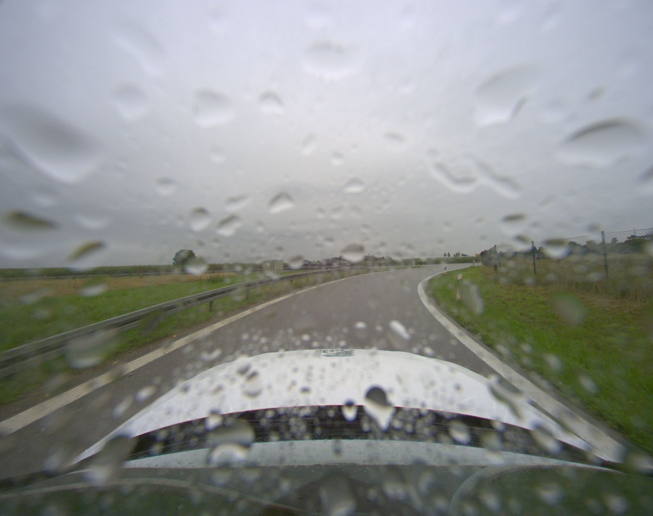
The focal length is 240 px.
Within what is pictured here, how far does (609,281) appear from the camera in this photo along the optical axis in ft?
21.2

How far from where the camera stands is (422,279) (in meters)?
17.3

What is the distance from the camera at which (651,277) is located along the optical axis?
5.53 meters

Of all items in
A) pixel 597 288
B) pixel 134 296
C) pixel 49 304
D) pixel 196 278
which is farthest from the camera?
pixel 196 278

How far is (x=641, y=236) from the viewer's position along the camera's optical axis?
18.4 feet

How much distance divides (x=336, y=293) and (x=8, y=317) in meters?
9.05

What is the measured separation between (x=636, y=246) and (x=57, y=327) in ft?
42.6

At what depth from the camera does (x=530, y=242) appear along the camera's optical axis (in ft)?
31.8

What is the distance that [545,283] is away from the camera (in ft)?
28.7

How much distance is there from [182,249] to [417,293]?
79.9 meters

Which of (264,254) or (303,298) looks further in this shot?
(264,254)

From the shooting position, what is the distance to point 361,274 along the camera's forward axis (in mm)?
21826

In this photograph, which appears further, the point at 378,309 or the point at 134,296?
the point at 134,296

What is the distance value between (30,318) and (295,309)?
21.3ft

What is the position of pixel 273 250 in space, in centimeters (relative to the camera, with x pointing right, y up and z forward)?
(-247, 25, 1042)

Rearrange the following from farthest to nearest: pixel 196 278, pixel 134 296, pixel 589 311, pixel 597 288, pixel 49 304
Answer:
pixel 196 278, pixel 134 296, pixel 49 304, pixel 597 288, pixel 589 311

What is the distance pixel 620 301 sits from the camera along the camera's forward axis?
19.0ft

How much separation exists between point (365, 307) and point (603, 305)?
5711mm

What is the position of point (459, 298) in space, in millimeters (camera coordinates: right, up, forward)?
(4456, -1437, 8491)

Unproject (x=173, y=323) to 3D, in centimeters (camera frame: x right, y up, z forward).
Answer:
(-358, -149, 555)

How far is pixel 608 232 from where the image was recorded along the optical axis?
647 cm

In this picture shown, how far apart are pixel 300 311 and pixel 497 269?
10.9 metres

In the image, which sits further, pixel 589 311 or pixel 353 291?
pixel 353 291
